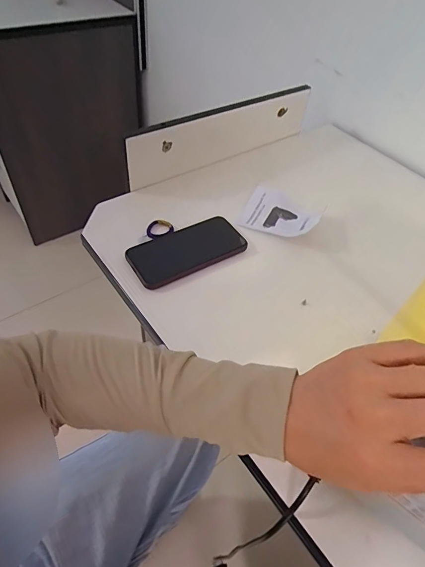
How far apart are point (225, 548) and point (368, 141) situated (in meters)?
1.051

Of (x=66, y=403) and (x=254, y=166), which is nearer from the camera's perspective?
(x=66, y=403)

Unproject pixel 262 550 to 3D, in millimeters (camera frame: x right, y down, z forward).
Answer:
(122, 656, 921)

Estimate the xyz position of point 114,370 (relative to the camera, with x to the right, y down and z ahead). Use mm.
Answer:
(-78, 69, 297)

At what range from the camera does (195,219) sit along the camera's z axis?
2.041 feet

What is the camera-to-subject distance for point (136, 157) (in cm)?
58.4

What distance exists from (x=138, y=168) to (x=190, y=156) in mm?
97

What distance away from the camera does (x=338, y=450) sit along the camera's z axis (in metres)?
0.220

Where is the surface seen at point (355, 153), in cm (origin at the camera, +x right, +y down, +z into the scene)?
(29.0, -26.3, 75.9)

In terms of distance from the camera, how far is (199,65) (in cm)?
157.1

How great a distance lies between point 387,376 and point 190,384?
0.136 meters

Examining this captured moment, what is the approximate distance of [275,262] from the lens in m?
0.533

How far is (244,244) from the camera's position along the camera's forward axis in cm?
54.5

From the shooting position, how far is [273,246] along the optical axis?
55.0cm

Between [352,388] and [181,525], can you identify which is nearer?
[352,388]

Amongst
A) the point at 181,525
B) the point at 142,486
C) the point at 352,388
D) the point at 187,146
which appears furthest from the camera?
the point at 181,525

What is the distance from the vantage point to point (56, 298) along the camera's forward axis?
1417mm

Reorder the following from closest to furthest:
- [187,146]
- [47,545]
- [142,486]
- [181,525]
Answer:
[47,545] < [142,486] < [187,146] < [181,525]

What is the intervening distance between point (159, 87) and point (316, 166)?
102.5 centimetres

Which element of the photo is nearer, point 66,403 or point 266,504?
point 66,403

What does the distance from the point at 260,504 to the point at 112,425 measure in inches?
34.42

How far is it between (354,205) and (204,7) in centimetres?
112.5

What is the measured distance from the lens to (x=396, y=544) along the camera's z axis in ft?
1.073
